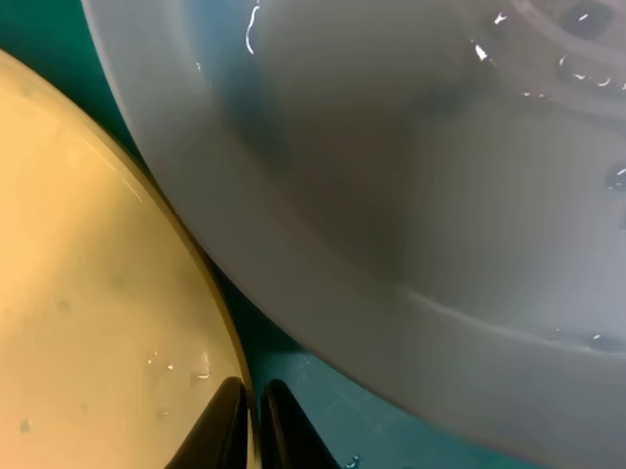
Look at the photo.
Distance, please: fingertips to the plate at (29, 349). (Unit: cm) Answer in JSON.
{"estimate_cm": 6.7}
